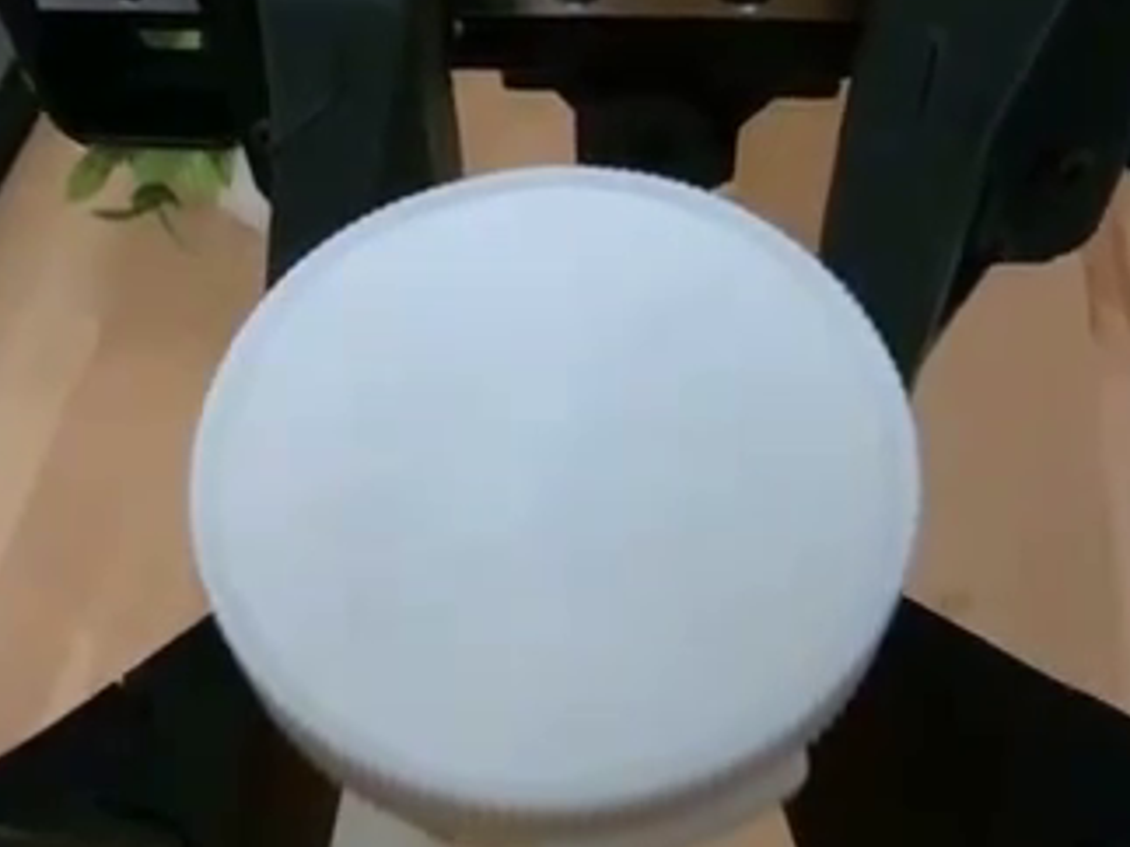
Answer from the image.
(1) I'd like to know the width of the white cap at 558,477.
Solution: approx. 46 millimetres
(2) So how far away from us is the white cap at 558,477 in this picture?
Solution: approx. 74 millimetres
